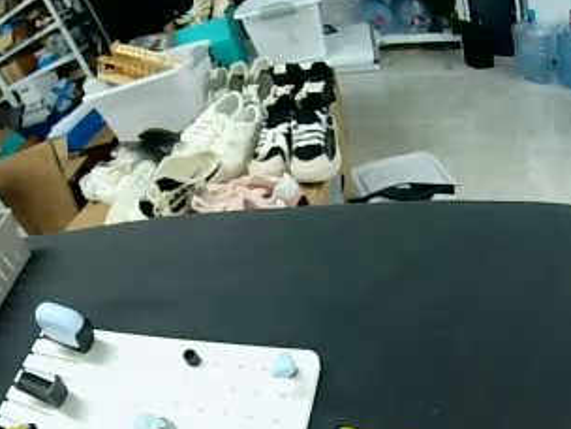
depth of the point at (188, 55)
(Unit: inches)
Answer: ~45.3 inches.
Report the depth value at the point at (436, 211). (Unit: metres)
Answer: ~0.383 metres.
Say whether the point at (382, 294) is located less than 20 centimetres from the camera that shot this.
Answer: No.
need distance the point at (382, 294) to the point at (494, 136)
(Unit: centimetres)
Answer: ~188.0 centimetres.
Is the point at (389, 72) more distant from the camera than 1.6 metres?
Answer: Yes.
